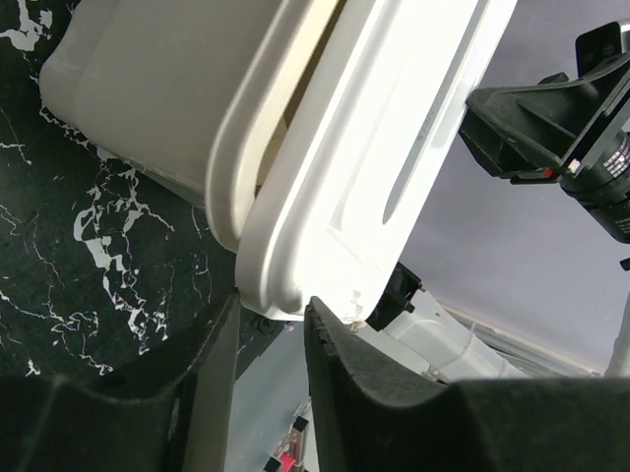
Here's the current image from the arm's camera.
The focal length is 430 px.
Of the two, point (431,257) and point (351,193), the farther is point (431,257).
Straight-line distance, point (15,72) to the white box at (140,88): 3.3 in.
As for point (433,350) and the white box at (140,88), the farther away is point (433,350).
Checking point (412,56) against point (410,194), the farther from the camera turns out to be point (410,194).
Along the camera's viewing axis, point (15,72) is 7.2 in out.
The image puts point (546,132) at a depth of 12.8 in.
As the crow flies, point (431,257) to point (410,194) is 24.2 in.
